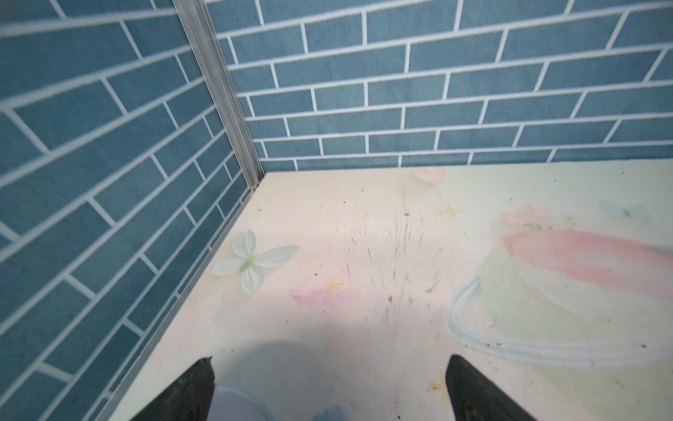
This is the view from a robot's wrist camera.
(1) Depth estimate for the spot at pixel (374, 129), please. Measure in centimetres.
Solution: The camera is 43.2 cm from the spot at pixel (374, 129).
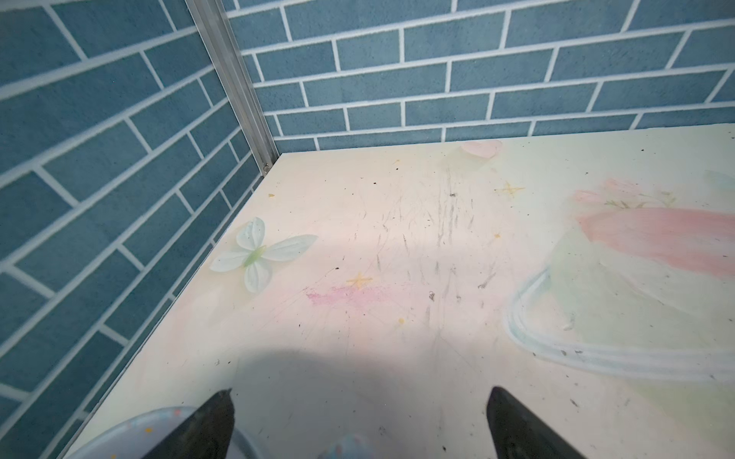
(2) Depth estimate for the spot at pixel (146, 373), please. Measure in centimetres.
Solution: The camera is 21.2 cm from the spot at pixel (146, 373).
